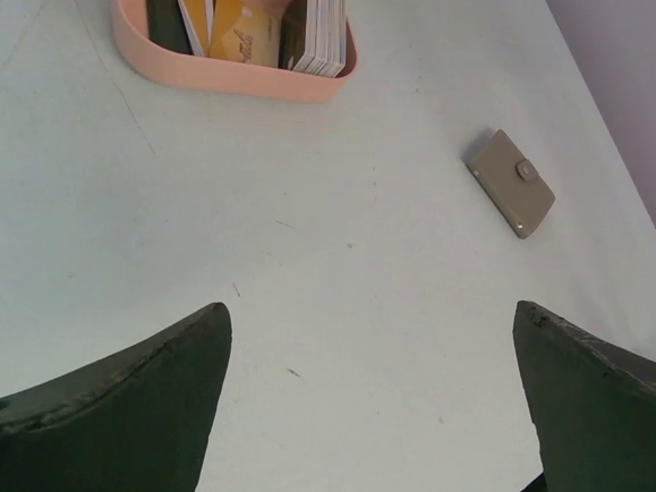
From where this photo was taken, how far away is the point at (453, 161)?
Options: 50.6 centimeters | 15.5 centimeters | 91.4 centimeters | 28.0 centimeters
50.6 centimeters
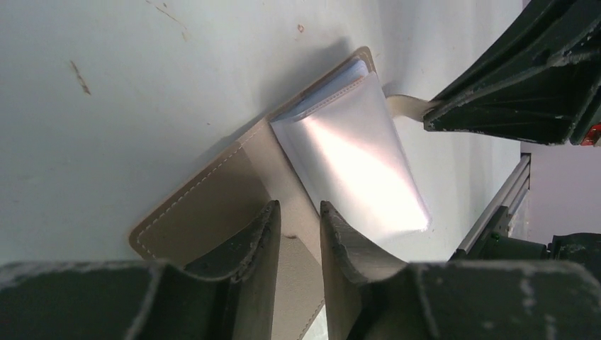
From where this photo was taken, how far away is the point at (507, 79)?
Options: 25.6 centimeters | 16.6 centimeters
16.6 centimeters
